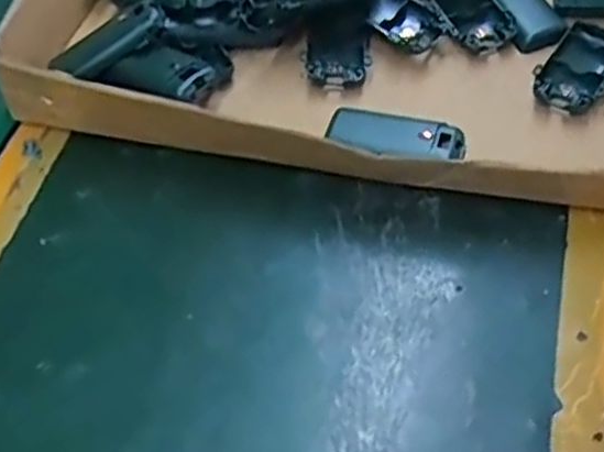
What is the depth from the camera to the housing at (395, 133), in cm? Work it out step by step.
Edges: (328, 126), (465, 148)
Physical span parallel to the image plane: about 9.7 cm
Span in the image = sqrt((465 - 328)^2 + (148 - 126)^2) = 139 px
Focal length: about 780 px
Distance from the camera = focal length * physical span / span in the image = 780 * 9.7 / 139 = 54.4 cm
